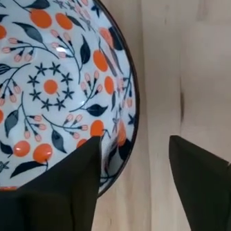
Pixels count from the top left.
### Along the gripper's forward direction, how far do the fingertips have left to the floral bowl at (12, 80), in centimetres? Leave out the unit.
4.3

### Do I correct left or right to get aligned with the floral bowl at (12, 80)?
left

### The floral bowl at (12, 80) relative to the end effector axis, up/down, as seen from the wrist camera, in centimetres? Leave out the unit. Use signs: + is up.
2.4

